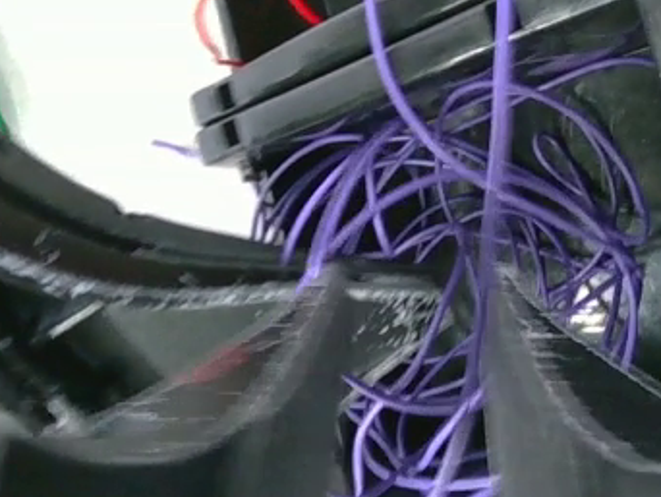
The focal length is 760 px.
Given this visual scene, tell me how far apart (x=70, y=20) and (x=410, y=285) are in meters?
0.30

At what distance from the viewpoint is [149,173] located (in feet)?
1.28

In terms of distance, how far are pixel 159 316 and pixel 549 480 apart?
11.8 centimetres

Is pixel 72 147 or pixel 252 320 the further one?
pixel 72 147

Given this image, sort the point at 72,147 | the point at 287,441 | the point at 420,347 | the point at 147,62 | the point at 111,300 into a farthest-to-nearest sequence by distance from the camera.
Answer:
the point at 72,147 > the point at 147,62 > the point at 420,347 > the point at 111,300 > the point at 287,441

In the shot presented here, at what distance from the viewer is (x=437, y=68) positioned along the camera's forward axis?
0.15 m

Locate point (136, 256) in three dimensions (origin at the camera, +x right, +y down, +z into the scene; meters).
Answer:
(-0.041, 0.001, 0.172)

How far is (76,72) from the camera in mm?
421

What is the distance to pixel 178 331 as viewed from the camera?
168mm

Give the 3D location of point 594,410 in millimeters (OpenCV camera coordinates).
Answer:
(28, 17, 78)

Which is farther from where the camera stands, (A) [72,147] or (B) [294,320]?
(A) [72,147]

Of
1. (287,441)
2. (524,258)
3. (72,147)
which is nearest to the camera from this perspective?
(287,441)

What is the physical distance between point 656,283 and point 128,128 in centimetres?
28.0

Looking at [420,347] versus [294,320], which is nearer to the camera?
[294,320]

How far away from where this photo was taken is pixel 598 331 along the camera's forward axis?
0.22m

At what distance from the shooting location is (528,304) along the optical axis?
117 mm

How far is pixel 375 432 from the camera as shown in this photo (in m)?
0.22

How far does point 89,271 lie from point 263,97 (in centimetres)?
6.1

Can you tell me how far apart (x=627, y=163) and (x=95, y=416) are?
0.472ft

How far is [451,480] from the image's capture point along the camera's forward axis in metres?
0.18

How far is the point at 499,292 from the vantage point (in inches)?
4.92

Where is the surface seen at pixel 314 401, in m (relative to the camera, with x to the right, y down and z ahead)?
(-0.002, 0.017, 0.090)
